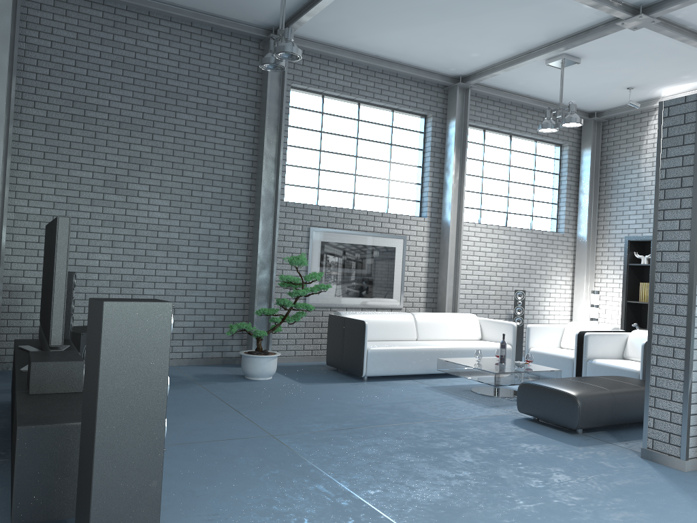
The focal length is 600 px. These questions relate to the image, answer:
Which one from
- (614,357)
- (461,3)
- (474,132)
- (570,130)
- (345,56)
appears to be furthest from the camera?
(570,130)

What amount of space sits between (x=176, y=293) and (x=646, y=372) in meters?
4.86

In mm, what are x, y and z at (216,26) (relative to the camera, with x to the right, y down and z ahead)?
(-1504, -2672, 6858)

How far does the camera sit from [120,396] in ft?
6.69

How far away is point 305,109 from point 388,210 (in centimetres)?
180

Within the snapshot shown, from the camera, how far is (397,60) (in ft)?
26.2

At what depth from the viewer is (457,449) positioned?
4180mm

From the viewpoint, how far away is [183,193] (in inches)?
272

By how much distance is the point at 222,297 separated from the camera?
7.14 m

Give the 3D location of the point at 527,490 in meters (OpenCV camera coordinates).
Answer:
(1.02, 1.30, 3.43)

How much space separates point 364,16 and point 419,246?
323cm

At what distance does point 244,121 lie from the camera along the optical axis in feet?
23.8

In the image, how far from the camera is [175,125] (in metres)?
6.85

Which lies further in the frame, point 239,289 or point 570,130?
point 570,130

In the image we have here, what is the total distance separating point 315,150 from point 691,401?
5.33m

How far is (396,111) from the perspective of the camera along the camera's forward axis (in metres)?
8.50

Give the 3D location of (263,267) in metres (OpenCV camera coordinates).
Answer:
(-1.01, 0.08, 7.16)

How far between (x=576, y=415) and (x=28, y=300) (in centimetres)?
530

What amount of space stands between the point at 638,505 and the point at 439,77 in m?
6.43

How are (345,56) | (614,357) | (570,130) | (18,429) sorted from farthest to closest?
(570,130) > (345,56) > (614,357) > (18,429)

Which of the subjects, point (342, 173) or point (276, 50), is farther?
point (342, 173)

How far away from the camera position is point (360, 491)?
3274mm

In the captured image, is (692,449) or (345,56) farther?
(345,56)
